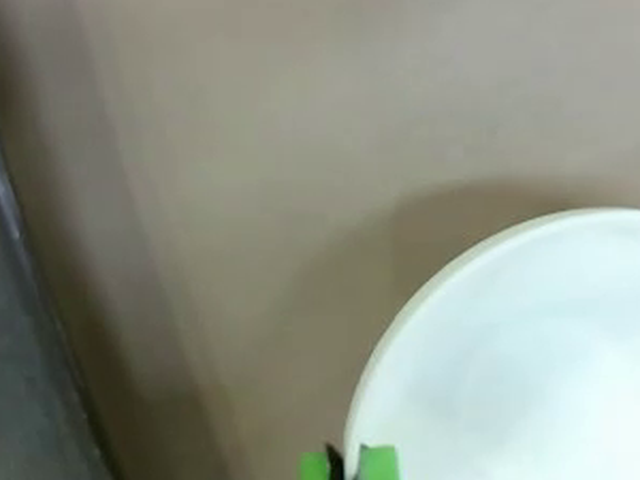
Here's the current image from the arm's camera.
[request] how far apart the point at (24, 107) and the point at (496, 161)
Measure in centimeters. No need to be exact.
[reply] 11
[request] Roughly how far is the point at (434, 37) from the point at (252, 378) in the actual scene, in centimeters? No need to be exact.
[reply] 9
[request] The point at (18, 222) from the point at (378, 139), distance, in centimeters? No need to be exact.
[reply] 8
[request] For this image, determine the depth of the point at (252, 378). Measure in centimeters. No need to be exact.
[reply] 18
